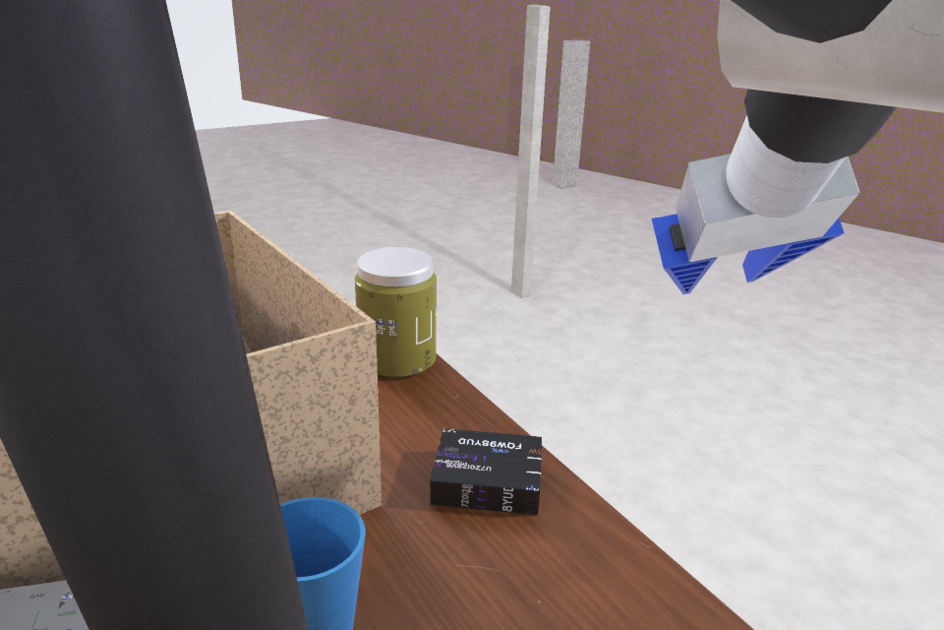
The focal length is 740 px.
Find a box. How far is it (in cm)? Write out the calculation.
Pixel: (487, 472)
Edge pixels: (434, 466), (540, 475)
Apparent size = sqrt((540 - 434)^2 + (475 - 466)^2) = 106 px
Physical size: about 8.8 cm
Distance from the camera = focal length * physical size / apparent size = 740 * 8.8 / 106 = 61.4 cm
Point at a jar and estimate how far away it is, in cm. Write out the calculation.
Pixel: (399, 308)
Edge pixels: (395, 247), (395, 378)
Apparent size = 378 - 247 = 131 px
Physical size: about 13.9 cm
Distance from the camera = focal length * physical size / apparent size = 740 * 13.9 / 131 = 78.5 cm
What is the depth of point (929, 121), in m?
3.138
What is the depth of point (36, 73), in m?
0.113
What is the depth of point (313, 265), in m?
2.833
